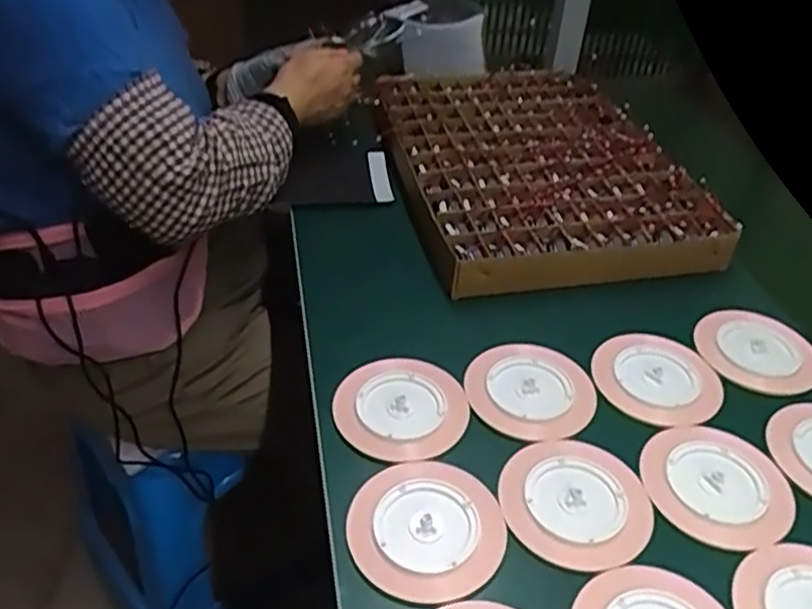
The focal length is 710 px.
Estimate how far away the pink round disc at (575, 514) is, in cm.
48.3
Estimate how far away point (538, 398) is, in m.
0.56
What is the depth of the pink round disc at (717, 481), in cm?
49.9
